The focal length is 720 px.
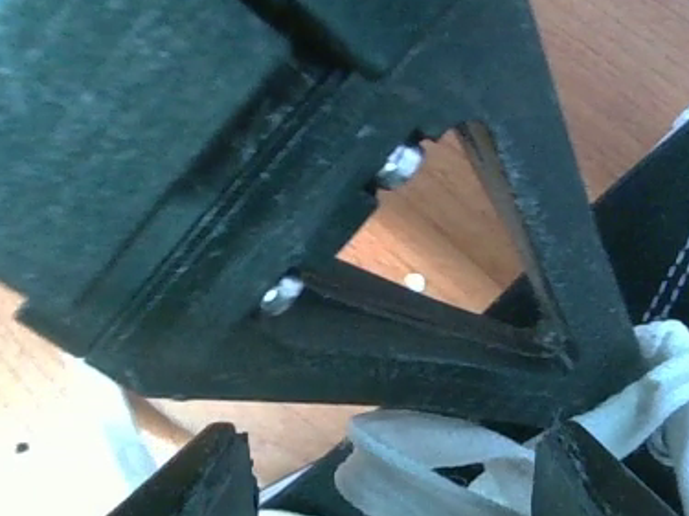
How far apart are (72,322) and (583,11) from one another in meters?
0.16

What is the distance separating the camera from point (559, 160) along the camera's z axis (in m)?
0.09

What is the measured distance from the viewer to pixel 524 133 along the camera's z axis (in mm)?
82

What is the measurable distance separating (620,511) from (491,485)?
5.4 cm

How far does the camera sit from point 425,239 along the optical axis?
0.18 metres

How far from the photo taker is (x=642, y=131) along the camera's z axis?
0.17m

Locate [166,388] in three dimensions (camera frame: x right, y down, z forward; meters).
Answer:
(-0.021, 0.015, 0.086)

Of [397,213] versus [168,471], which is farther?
[397,213]

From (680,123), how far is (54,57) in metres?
0.14

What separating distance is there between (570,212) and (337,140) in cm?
3.6

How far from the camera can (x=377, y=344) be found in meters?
0.10

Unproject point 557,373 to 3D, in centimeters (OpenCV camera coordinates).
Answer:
(3.3, 1.8, 11.0)

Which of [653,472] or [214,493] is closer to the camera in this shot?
[214,493]

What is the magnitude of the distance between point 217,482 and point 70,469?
118 mm

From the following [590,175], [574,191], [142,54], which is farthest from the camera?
[590,175]

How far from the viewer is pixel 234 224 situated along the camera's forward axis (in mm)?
76

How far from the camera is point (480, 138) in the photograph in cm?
8.3

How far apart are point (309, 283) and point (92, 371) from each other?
0.338 feet

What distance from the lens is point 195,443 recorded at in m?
0.08

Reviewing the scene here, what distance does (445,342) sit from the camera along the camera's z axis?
107mm

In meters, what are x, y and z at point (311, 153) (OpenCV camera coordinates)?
(-0.003, -0.011, 0.074)

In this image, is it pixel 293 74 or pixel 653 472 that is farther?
pixel 653 472

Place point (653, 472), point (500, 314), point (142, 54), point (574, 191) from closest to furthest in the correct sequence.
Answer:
point (142, 54) → point (574, 191) → point (653, 472) → point (500, 314)
